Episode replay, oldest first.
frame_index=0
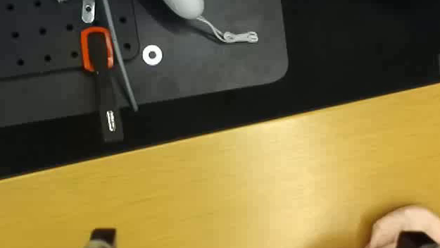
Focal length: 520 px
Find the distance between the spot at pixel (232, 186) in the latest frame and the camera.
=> roughly 514 mm
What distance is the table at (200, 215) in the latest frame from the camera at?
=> roughly 508 mm
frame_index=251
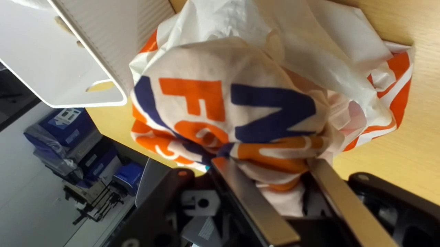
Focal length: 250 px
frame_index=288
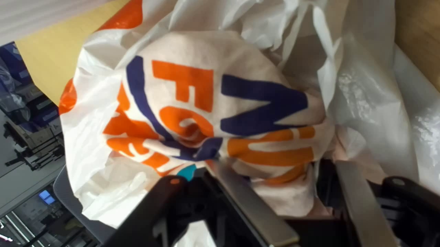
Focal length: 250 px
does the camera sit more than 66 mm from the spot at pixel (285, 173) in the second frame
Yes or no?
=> yes
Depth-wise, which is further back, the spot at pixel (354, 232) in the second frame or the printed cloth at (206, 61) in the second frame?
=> the printed cloth at (206, 61) in the second frame
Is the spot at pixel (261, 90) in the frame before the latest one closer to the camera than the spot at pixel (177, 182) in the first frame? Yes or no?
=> yes
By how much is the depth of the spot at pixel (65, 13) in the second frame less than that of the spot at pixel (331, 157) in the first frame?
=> 266 mm
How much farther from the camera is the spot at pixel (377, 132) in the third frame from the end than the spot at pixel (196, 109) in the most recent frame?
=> 408 mm
